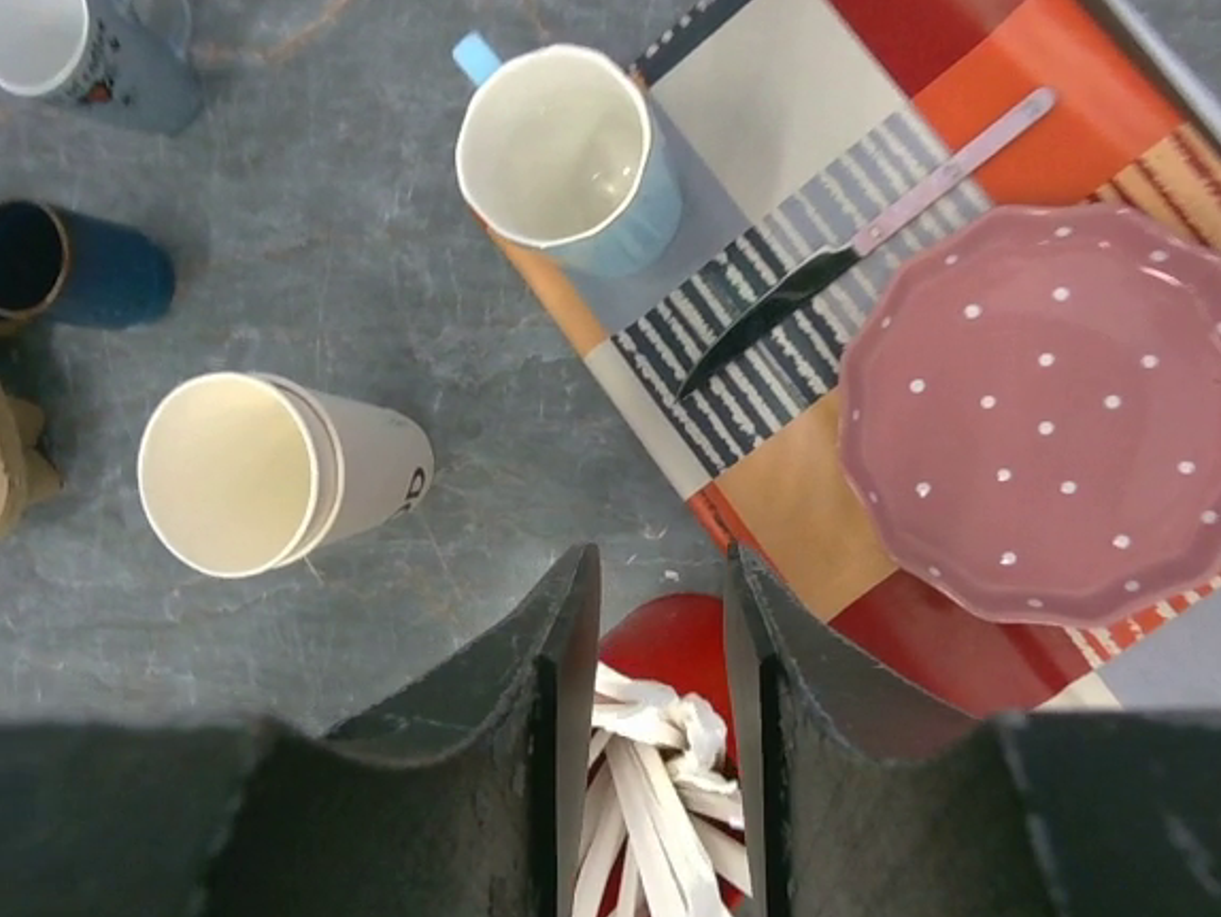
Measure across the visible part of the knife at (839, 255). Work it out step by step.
Real size ~ 22.5 cm
Endpoints: (684, 378), (1050, 90)
Apparent size = sqrt((1050 - 684)**2 + (378 - 90)**2) = 466 px
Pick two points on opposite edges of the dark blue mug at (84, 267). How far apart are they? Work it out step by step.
Real size ~ 5.8 cm
Endpoints: (81, 325), (87, 218)
Apparent size = sqrt((87 - 81)**2 + (325 - 218)**2) = 107 px
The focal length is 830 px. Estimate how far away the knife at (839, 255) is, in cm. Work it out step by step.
Depth = focal length * real size / apparent size = 830 * 22.5 / 466 = 40.1 cm
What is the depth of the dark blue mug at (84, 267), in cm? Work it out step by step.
Depth = focal length * real size / apparent size = 830 * 5.8 / 107 = 45.0 cm
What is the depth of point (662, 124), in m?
0.440
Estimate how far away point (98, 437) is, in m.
0.521
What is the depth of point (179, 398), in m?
0.358
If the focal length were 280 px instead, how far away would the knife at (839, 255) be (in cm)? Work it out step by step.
Depth = focal length * real size / apparent size = 280 * 22.5 / 466 = 13.5 cm
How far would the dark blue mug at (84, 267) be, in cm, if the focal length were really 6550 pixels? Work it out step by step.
Depth = focal length * real size / apparent size = 6550 * 5.8 / 107 = 355.0 cm
